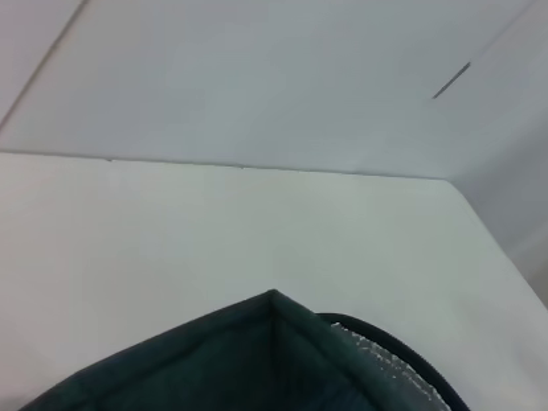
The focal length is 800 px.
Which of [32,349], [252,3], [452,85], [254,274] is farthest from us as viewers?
[452,85]

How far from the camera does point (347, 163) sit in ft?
2.328

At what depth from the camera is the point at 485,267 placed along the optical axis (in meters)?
0.804

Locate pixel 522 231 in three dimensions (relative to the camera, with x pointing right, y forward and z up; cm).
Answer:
(37.8, 121.9, -4.0)

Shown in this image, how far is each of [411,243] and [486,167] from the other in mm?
218

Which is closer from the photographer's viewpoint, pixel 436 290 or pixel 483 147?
pixel 436 290

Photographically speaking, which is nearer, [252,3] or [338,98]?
[252,3]

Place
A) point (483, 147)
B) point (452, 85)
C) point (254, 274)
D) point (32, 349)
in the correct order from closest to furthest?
point (32, 349) < point (254, 274) < point (452, 85) < point (483, 147)

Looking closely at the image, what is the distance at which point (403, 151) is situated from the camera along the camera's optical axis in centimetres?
74.3

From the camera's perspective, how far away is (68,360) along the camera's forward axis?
1.286 feet

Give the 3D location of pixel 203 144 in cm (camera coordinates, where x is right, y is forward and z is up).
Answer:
(-4.9, 55.9, 4.2)

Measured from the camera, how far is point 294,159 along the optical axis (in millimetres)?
649

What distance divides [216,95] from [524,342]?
1.341 feet

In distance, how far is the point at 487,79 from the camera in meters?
0.697

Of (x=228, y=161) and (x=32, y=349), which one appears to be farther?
(x=228, y=161)

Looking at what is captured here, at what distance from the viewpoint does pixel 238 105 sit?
53.7 centimetres

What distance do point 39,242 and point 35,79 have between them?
0.277ft

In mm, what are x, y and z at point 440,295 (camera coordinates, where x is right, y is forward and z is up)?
(145, 699, -79)

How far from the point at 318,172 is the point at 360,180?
0.063 m

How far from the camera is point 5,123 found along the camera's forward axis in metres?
0.438

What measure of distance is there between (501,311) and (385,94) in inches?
10.39

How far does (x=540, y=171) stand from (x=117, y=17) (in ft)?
2.378

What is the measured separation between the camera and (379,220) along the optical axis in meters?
0.718
